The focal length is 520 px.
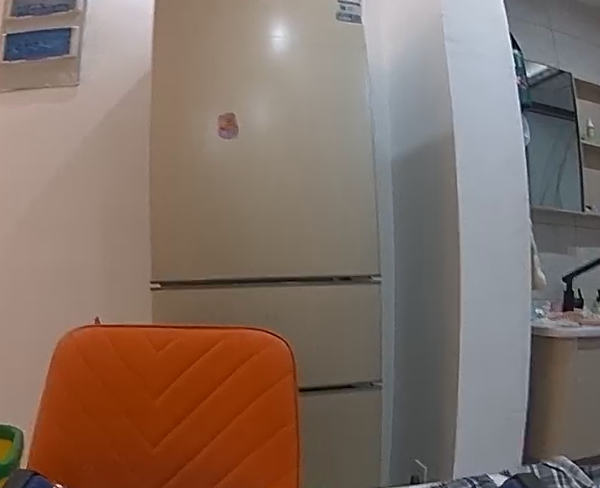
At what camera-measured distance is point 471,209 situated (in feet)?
4.479

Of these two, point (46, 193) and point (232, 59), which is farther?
point (46, 193)

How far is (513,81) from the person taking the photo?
1432 mm

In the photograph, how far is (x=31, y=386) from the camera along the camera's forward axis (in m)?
1.477

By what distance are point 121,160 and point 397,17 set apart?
106.4cm

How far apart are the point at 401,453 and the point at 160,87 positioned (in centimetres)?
135.9

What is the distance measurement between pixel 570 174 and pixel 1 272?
216.2 cm

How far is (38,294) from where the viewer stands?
150.9 cm

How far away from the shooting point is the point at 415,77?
62.76 inches

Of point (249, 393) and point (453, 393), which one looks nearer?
point (249, 393)

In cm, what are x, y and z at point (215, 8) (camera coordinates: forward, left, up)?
(118.8, 19.9, 58.8)

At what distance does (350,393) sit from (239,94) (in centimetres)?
74.1

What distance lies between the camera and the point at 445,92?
141.7 cm

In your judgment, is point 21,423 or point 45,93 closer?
point 21,423

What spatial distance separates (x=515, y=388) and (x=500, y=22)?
1.101 m

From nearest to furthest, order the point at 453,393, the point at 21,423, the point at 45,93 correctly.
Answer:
the point at 453,393 → the point at 21,423 → the point at 45,93

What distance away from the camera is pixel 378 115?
181.9cm

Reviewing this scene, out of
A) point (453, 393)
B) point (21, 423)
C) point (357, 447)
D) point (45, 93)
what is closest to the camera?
point (357, 447)

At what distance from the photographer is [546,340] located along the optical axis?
145.2 cm

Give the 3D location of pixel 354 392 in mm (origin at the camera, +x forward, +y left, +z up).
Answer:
(1174, -129, -342)

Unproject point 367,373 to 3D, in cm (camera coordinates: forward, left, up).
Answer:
(118.5, -15.9, -30.0)

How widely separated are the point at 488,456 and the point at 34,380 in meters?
1.419

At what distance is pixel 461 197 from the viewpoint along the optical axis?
1362 millimetres
